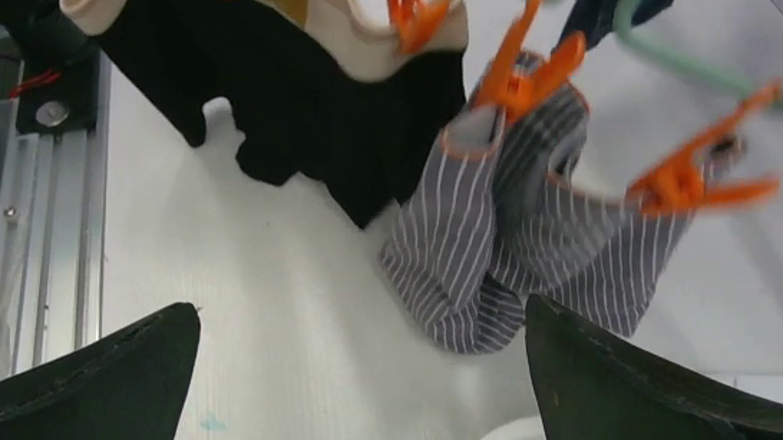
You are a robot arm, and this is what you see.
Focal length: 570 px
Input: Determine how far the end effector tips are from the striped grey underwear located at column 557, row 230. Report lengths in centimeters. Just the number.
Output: 15.9
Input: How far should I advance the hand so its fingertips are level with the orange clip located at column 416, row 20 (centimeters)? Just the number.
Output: 13.5
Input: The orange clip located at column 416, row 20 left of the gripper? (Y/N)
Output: N.
